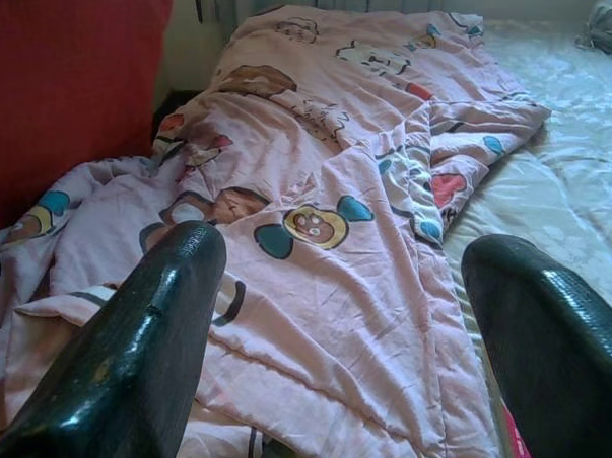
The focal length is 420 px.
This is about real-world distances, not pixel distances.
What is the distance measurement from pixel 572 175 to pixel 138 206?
686mm

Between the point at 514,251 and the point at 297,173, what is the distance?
521 millimetres

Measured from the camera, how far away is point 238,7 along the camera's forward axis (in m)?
1.293

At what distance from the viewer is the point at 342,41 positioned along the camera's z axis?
1.053 meters

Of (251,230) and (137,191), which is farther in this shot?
(137,191)

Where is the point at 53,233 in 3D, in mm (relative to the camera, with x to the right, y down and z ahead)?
(-268, 5, 441)

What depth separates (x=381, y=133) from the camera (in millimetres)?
691

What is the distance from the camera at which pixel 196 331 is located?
8.3 cm

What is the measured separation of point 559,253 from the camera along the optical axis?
0.531 meters

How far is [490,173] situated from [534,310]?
2.183ft

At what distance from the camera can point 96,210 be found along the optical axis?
0.492 meters

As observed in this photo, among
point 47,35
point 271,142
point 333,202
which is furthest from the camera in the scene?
point 271,142

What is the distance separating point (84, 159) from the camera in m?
0.560

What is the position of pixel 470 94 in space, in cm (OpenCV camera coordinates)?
(34.8, -28.4, 85.4)

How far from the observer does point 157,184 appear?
1.984 ft

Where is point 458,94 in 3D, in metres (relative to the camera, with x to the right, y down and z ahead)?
(0.319, -0.281, 0.847)

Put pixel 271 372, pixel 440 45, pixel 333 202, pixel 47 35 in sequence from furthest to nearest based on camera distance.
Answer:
pixel 440 45, pixel 333 202, pixel 47 35, pixel 271 372

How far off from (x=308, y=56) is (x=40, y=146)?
66.8cm

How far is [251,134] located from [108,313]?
657mm

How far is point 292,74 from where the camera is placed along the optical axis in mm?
887

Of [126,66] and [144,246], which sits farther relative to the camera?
[126,66]

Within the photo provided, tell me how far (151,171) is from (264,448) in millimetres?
497

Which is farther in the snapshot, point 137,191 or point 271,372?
point 137,191
